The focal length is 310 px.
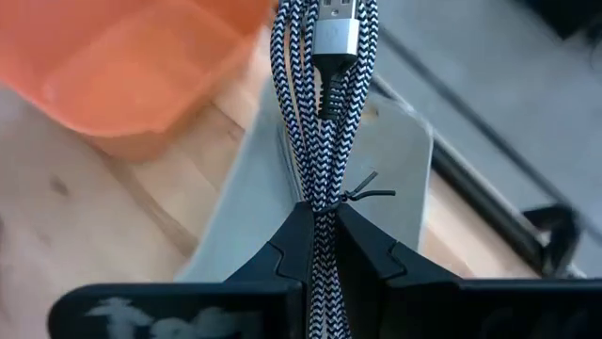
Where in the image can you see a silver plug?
[331,35]

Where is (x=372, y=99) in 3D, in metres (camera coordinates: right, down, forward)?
(0.058, -0.055, 0.244)

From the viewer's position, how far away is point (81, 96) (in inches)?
10.52

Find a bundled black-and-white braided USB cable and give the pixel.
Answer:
[315,104]

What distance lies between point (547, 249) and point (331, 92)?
316 mm

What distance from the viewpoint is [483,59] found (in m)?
1.749

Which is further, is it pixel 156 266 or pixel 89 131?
pixel 156 266

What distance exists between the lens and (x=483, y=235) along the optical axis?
0.303 metres

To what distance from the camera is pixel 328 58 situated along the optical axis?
0.103m

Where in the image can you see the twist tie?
(358, 195)

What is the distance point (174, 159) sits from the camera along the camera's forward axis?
0.267 metres

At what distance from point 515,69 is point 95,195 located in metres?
2.197

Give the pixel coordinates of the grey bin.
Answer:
(390, 174)

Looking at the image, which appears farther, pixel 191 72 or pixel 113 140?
pixel 191 72

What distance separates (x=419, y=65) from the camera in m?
1.600

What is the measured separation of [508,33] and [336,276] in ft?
7.827

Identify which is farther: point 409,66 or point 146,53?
point 409,66

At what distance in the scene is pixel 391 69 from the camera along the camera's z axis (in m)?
1.537

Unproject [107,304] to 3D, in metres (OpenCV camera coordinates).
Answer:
(-0.021, 0.015, 0.033)

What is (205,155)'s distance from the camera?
0.275 m

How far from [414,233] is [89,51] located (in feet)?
1.053
